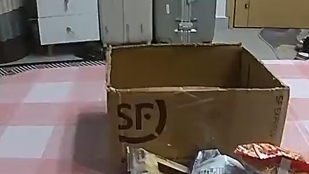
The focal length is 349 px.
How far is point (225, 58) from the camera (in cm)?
65.3
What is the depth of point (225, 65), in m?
0.658
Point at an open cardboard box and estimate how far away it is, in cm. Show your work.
Position in the image: (190, 101)
Edges: (107, 107), (288, 97)
Size in the image = sqrt((288 - 107)^2 + (107 - 97)^2) = 181 px
True size: about 25.3 cm
Depth = focal length * true size / size in the image = 349 * 25.3 / 181 = 48.8 cm
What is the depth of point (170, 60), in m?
0.639
